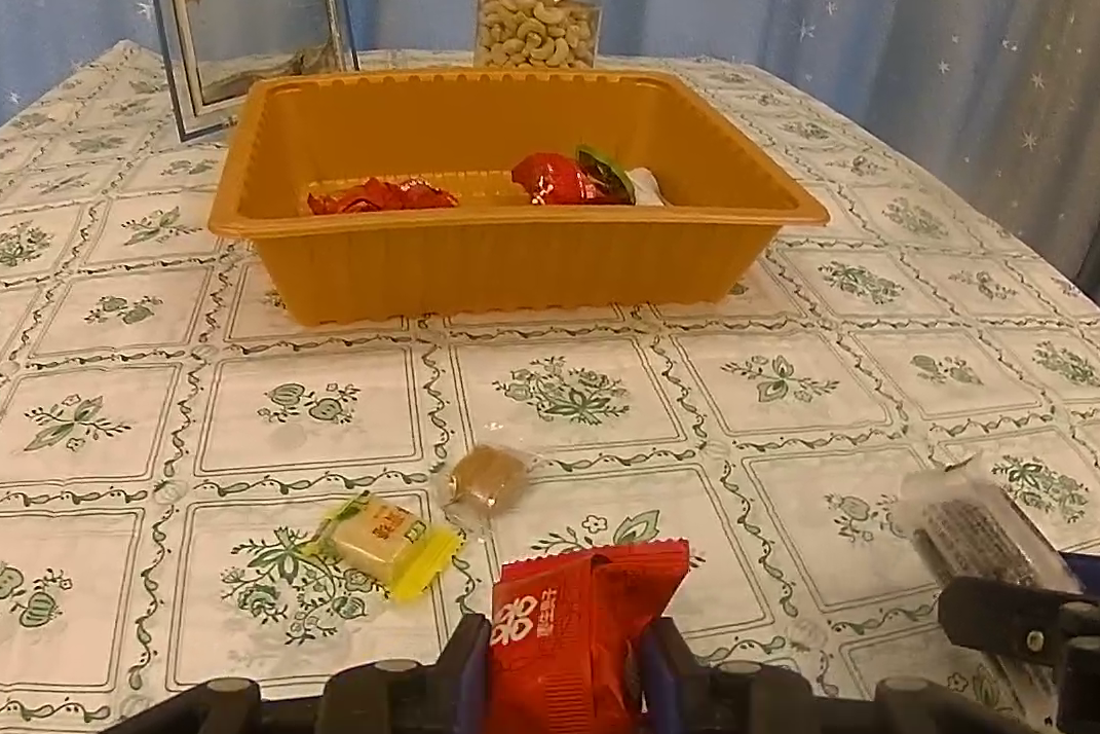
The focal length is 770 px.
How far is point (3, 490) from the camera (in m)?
0.232
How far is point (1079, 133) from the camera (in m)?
1.066
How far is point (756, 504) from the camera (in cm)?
27.4
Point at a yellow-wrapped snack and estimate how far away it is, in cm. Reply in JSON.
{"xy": [371, 536], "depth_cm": 23.0}
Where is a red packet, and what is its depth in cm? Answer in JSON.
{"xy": [570, 615], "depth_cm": 14.7}
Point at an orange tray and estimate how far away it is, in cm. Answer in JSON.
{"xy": [450, 127], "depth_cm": 44.6}
